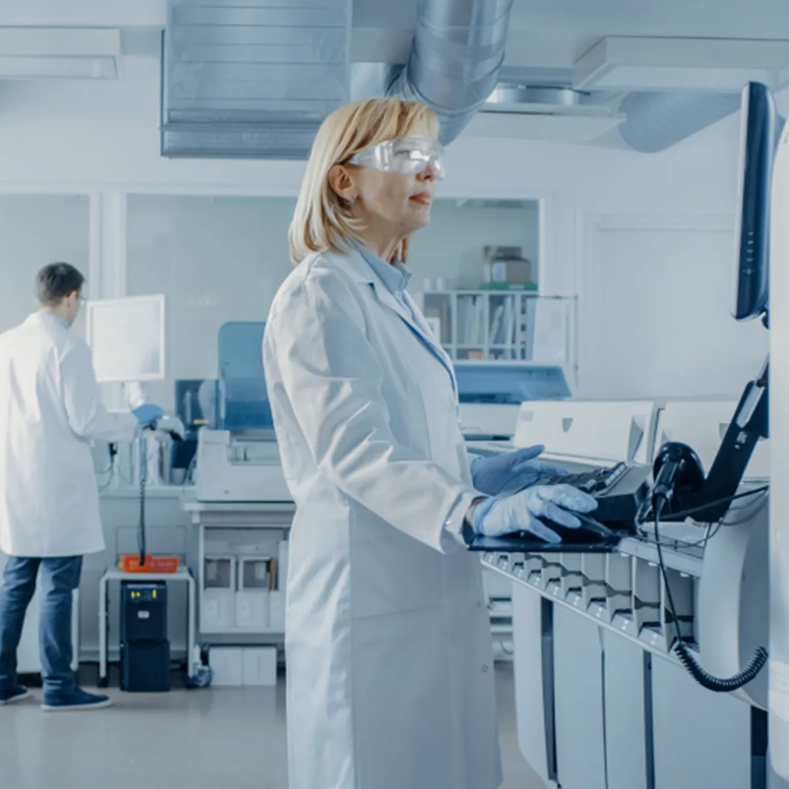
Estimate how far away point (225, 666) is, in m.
4.49
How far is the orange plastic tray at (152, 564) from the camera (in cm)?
445.3
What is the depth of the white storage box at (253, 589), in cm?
452.3
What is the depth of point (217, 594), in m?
4.52
